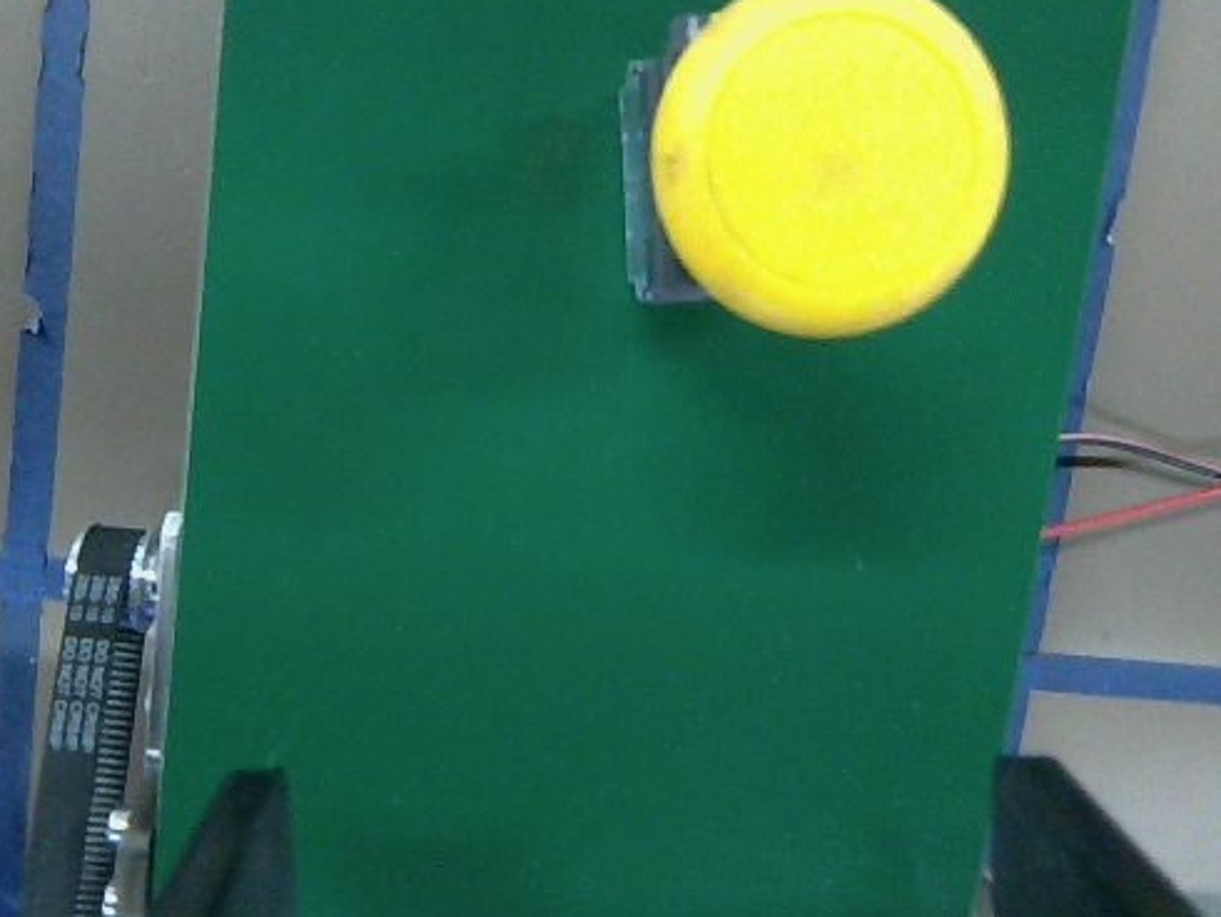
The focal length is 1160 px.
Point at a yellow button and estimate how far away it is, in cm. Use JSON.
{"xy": [828, 153], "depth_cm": 13.9}
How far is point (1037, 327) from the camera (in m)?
0.20
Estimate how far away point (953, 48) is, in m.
0.14
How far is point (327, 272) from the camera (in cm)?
19.0
